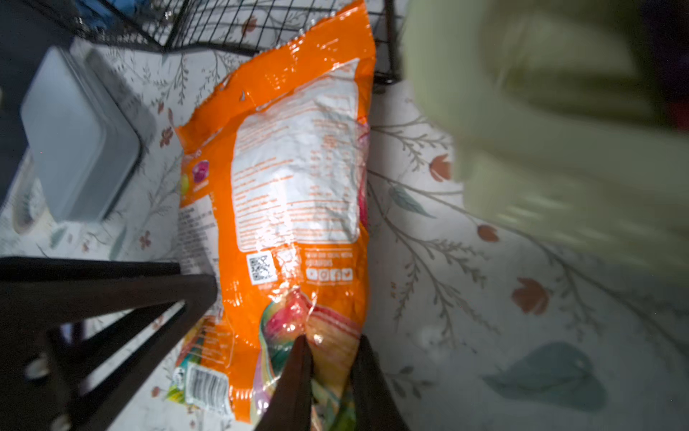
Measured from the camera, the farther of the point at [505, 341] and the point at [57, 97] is the point at [57, 97].
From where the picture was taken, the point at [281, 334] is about 4 inches away.
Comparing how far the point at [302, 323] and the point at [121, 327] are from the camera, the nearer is the point at [302, 323].
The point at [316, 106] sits 4 inches from the camera.
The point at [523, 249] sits 4 inches from the camera.
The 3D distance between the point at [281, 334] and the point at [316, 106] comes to 3 inches.
